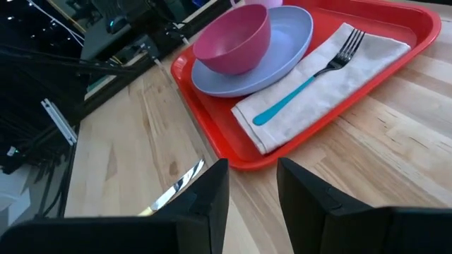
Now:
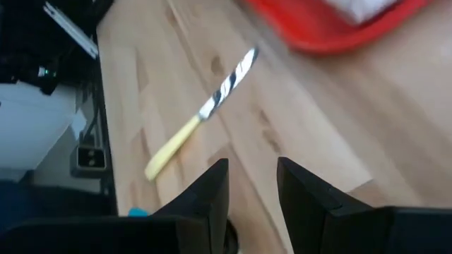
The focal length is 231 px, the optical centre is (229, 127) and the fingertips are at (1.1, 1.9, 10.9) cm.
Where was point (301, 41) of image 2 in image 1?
[229, 161]
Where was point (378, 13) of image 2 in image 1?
[273, 149]
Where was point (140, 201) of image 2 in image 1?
out of view
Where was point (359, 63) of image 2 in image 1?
[263, 179]
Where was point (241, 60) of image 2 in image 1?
[191, 168]
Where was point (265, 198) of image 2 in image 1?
out of view
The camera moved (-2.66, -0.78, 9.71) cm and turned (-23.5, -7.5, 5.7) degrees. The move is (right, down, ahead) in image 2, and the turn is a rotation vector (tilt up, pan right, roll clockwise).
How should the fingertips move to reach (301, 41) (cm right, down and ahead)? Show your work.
In image 1: (229, 161)
Lens distortion: small
With the camera's turn undone = (229, 161) rotated by (23.5, 7.5, -5.7) degrees = (259, 63)
Parallax in x = 259 - 301 = -42 px
Pixels from centre = 259 - 229 = 30 px
Depth = (focal length · move right - pixels from centre · move ahead) / parallax = (231 · (-2.66) - 30 · 9.71) / (-42) = (-614.46 - 291.3) / (-42) = -905.76 / (-42) = 21.6 cm
Right of the camera = (x - centre x) · depth / focal length = (301 - 229) · 21.6 / 231 = 6.7 cm
Down from the camera = (y - centre y) · depth / focal length = (41 - 127) · 21.6 / 231 = -8.0 cm
From the fingertips = (right, down, depth) - fingertips = (6.7, -8.0, 21.6) - (1.1, 1.9, 10.9) = (5.6, -9.9, 10.7) cm
Is that point where the fingertips would close? no
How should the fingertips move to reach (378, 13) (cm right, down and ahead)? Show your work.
In image 1: (273, 149)
Lens distortion: small
With the camera's turn undone = (273, 149) rotated by (23.5, 7.5, -5.7) degrees = (306, 44)
Parallax in x = 306 - 378 = -72 px
Pixels from centre = 306 - 229 = 77 px
Depth = (focal length · move right - pixels from centre · move ahead) / parallax = (231 · (-2.66) - 77 · 9.71) / (-72) = (-614.46 - 747.67) / (-72) = -1362.13 / (-72) = 18.9 cm
Right of the camera ≈ 12.3 cm
Down from the camera ≈ -9.5 cm
From the fingertips = (right, down, depth) - fingertips = (12.3, -9.5, 18.9) - (1.1, 1.9, 10.9) = (11.2, -11.4, 8.0) cm
Is that point where the fingertips would close? no
